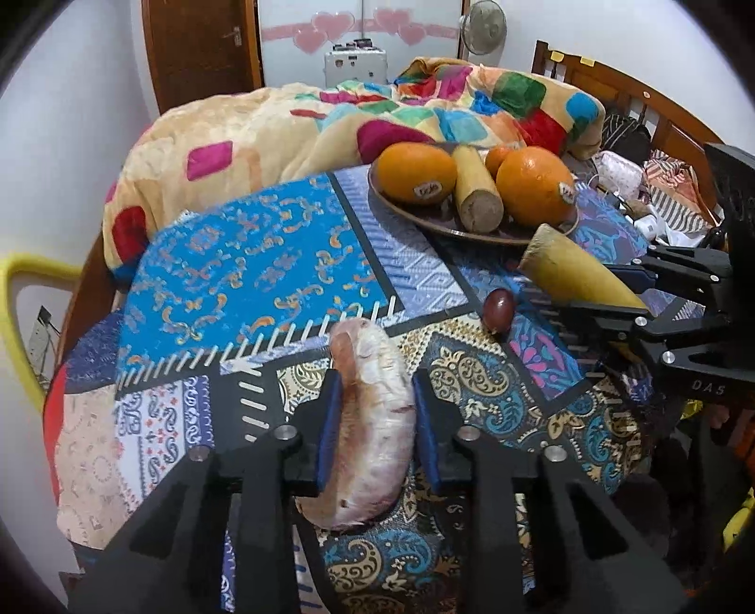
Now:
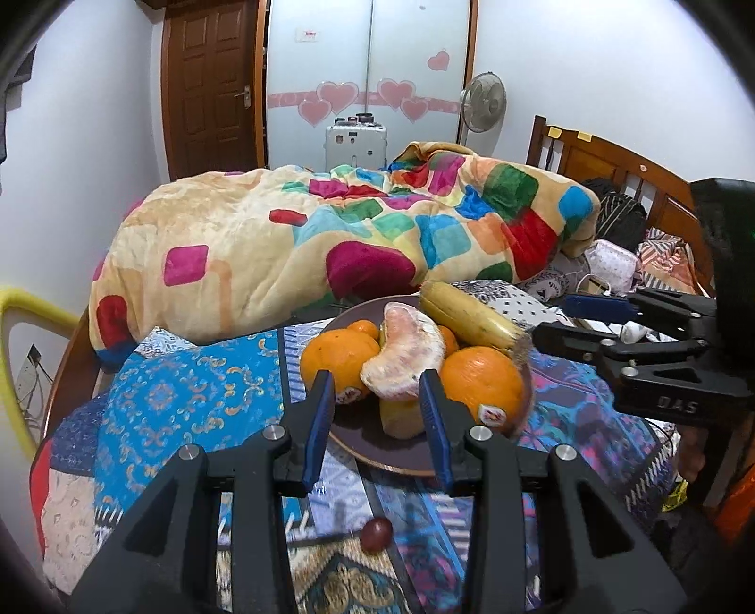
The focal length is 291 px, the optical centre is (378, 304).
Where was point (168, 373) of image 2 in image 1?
[212, 219]
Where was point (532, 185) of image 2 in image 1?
[540, 89]
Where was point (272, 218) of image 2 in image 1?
[293, 114]
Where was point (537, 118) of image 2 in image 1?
[538, 43]
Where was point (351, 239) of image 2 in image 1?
[379, 118]
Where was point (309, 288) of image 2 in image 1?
[340, 159]
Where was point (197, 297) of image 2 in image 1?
[225, 181]
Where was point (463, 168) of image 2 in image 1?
[471, 75]
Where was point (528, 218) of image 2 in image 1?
[538, 117]
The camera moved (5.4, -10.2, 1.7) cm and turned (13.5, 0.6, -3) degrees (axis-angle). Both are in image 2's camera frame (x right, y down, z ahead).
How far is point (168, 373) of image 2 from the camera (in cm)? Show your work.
Match in image 1: (212, 219)
Lens distortion: too large to triangulate
Depth: about 23.0 cm
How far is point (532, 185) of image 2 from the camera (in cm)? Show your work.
Match in image 1: (540, 89)
Lens distortion: too large to triangulate
Depth: about 59.6 cm
